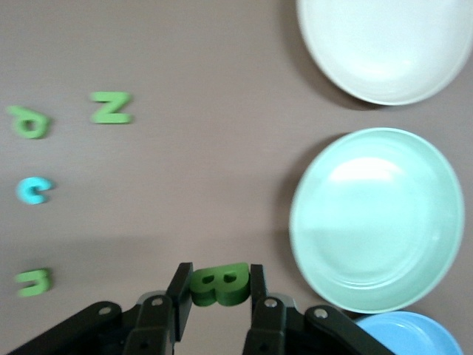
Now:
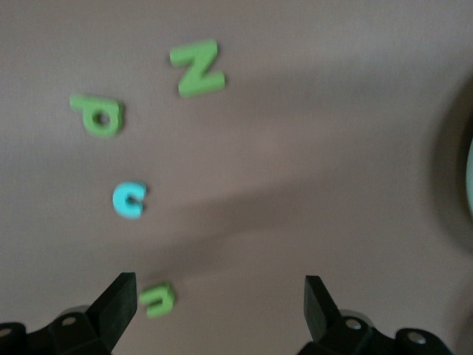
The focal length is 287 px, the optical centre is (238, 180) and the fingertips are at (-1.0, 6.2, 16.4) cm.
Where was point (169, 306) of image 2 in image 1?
[40, 290]
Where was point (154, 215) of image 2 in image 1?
[51, 206]
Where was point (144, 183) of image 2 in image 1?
[49, 180]
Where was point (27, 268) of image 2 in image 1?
out of view
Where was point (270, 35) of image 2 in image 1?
[169, 100]
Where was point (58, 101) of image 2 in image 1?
[1, 107]
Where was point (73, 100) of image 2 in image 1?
[12, 108]
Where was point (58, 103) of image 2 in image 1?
[0, 107]
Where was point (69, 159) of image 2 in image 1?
out of view
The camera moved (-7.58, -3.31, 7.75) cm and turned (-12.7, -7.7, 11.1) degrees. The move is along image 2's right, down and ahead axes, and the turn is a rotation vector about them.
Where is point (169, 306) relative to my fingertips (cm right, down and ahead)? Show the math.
Match in image 1: (40, 290)
Lens distortion: small
Corrected for the turn = (40, 290) rotated by (12.7, 7.7, -11.1) degrees = (118, 244)
Parallax in y = 244 - 306 = -62 px
Pixels from centre = 244 - 180 = 64 px
Depth = (focal length × move down - pixels from centre × move ahead) / parallax = (287 × (-3.31) - 64 × 7.75) / (-62) = (-949.97 - 496) / (-62) = -1445.97 / (-62) = 23.3 cm
Right of the camera = (x - centre x) × depth / focal length = (169 - 238) × 23.3 / 287 = -5.6 cm
Down from the camera = (y - centre y) × depth / focal length = (306 - 180) × 23.3 / 287 = 10.2 cm
Offset = (right, down, depth) - fingertips = (-5.6, 10.2, 23.3) - (-1.0, 6.2, 16.4) = (-4.6, 4.0, 6.9) cm
Between the fingers? no
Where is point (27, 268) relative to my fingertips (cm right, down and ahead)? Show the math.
Match in image 1: out of view, so can't triangulate
Depth by eye ≈ 22.4 cm
Right of the camera ≈ -16.7 cm
Down from the camera ≈ 6.9 cm
Offset = (right, down, depth) - fingertips = (-16.7, 6.9, 22.4) - (-1.0, 6.2, 16.4) = (-15.7, 0.7, 6.0) cm
Between the fingers? no
